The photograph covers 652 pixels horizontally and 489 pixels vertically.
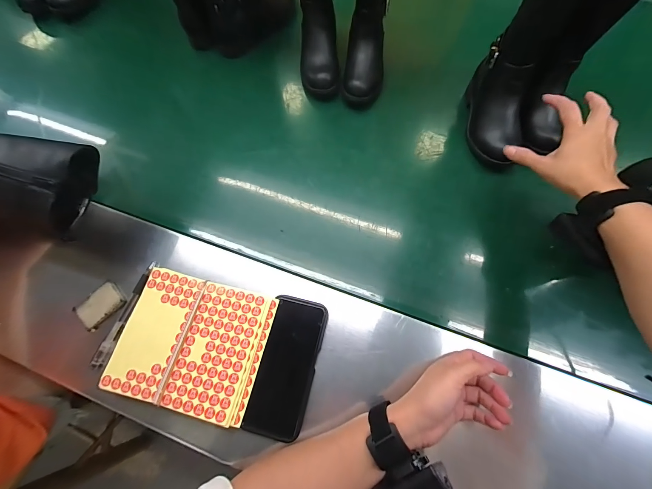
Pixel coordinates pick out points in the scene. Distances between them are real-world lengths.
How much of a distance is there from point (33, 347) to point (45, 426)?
147 millimetres

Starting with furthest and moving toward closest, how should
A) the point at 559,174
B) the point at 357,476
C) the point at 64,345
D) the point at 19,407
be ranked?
the point at 64,345
the point at 19,407
the point at 559,174
the point at 357,476

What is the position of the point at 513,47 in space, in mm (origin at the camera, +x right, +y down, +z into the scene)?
(267, -280, 416)

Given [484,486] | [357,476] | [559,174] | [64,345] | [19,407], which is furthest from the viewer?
[64,345]

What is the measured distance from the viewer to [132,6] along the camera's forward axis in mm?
779

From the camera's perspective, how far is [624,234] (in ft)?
0.954

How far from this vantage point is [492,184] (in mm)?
506

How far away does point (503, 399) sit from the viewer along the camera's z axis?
328mm

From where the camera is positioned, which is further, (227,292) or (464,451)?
(464,451)

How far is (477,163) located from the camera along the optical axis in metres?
0.519

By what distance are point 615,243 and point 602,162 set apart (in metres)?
0.113

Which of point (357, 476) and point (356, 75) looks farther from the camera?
point (356, 75)

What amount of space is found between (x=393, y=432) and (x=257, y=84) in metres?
0.709

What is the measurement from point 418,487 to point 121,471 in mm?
1116

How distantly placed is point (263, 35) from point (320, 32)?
6.85 inches

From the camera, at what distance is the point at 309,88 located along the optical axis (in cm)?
56.7

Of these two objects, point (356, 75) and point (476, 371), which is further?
point (356, 75)

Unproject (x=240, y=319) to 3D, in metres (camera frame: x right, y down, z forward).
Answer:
(-0.114, 0.099, 0.389)

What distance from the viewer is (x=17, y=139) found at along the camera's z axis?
1.271 feet

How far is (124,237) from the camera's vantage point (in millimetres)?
626

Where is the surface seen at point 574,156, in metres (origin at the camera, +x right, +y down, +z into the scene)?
(0.305, -0.108, 0.356)

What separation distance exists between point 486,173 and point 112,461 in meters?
1.204

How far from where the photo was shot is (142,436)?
39.76 inches
